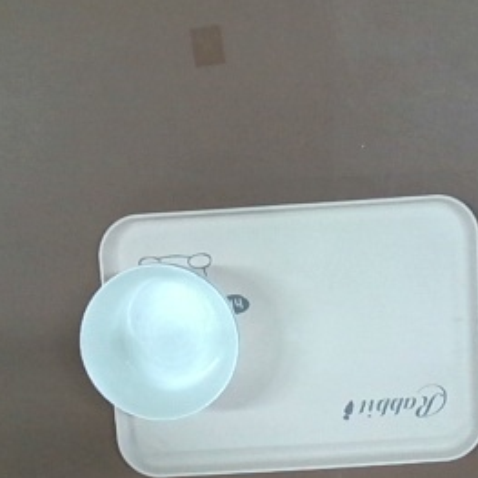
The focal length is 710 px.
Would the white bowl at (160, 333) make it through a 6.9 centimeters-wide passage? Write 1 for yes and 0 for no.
0

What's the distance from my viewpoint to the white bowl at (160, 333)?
56.8 centimeters

